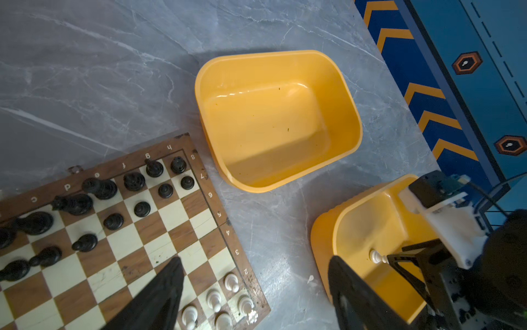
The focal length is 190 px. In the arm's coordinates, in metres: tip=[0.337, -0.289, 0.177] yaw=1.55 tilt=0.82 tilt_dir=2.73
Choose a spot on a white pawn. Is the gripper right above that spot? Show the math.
White pawn: pixel (231, 280)
Going straight down, the gripper lands at: (210, 239)
Offset right in the picture: about 0.027 m
Offset up in the picture: about -0.043 m
Picture right, in the arm's axes = (cos(yaw), sin(yaw)) = (cos(1.55), sin(1.55)) = (0.021, 1.000)
Picture up, in the arm's axes = (-sin(yaw), cos(yaw)) = (-1.000, 0.021)
Move = offset right * picture right + offset up * picture up = 0.027 * (0.021, 1.000) + (-0.043) * (-1.000, 0.021) = (0.044, 0.026) m
Target = tip + move = (0.337, -0.289) + (0.044, 0.026) = (0.381, -0.263) m
Length of the move = sqrt(0.044^2 + 0.026^2) = 0.051 m
Lined up (within 0.02 m)? 0.051 >= 0.02, so no
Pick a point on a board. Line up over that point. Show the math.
Board: pixel (72, 294)
Going straight down, the gripper lands at: (210, 239)
Offset right in the picture: about -0.123 m
Offset up in the picture: about -0.040 m
Picture right, in the arm's axes = (cos(yaw), sin(yaw)) = (cos(1.55), sin(1.55)) = (0.021, 1.000)
Picture up, in the arm's axes = (-sin(yaw), cos(yaw)) = (-1.000, 0.021)
Move = offset right * picture right + offset up * picture up = -0.123 * (0.021, 1.000) + (-0.040) * (-1.000, 0.021) = (0.037, -0.124) m
Target = tip + move = (0.337, -0.289) + (0.037, -0.124) = (0.374, -0.413) m
Length of the move = sqrt(0.037^2 + (-0.124)^2) = 0.129 m
Already lined up (within 0.02 m)? 0.129 >= 0.02, so no
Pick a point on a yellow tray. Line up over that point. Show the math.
Yellow tray: pixel (280, 119)
Going straight down, the gripper lands at: (210, 239)
Offset right in the picture: about 0.110 m
Offset up in the picture: about 0.174 m
Picture right, in the arm's axes = (cos(yaw), sin(yaw)) = (cos(1.55), sin(1.55)) = (0.021, 1.000)
Picture up, in the arm's axes = (-sin(yaw), cos(yaw)) = (-1.000, 0.021)
Move = offset right * picture right + offset up * picture up = 0.110 * (0.021, 1.000) + 0.174 * (-1.000, 0.021) = (-0.172, 0.114) m
Target = tip + move = (0.337, -0.289) + (-0.172, 0.114) = (0.165, -0.175) m
Length of the move = sqrt((-0.172)^2 + 0.114^2) = 0.206 m
Already lined up (within 0.02 m)? 0.206 >= 0.02, so no
